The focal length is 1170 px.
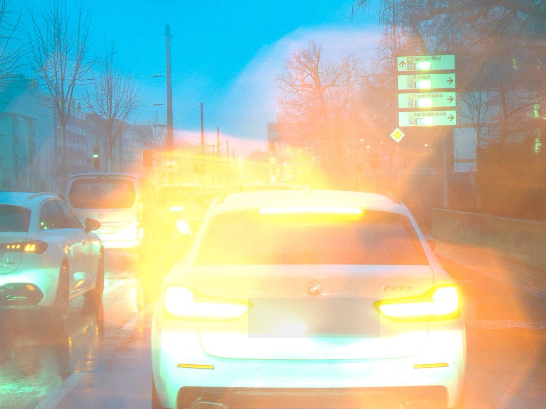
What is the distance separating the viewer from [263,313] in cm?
614

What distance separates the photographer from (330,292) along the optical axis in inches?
241

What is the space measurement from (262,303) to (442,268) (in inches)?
38.0

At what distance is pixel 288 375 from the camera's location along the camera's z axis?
6.10 meters

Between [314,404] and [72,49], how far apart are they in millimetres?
29590

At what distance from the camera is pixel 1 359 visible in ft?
39.2

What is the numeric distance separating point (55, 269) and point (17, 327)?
72 cm

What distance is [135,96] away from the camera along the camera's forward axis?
44.5 m

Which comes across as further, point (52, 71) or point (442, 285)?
point (52, 71)

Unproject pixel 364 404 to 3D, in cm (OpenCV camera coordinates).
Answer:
(48, 104, 610)

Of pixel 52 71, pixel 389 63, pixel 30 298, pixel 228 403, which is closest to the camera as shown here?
pixel 228 403

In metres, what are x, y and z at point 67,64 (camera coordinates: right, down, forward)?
(-6.01, -4.07, 34.23)

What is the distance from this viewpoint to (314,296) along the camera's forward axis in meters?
6.12

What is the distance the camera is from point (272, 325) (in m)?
5.98

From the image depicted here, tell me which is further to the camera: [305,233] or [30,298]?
[30,298]

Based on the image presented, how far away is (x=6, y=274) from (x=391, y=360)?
6.74 metres

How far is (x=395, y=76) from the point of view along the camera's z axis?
35807 millimetres

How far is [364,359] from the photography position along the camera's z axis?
6112 millimetres

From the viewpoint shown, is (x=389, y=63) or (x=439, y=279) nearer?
(x=439, y=279)

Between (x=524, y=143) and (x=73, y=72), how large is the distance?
13.7 meters

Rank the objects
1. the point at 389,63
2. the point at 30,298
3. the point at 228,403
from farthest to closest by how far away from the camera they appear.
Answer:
the point at 389,63 > the point at 30,298 > the point at 228,403

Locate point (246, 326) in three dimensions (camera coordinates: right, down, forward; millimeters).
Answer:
(-139, 633, 6120)

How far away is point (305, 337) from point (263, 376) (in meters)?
0.30
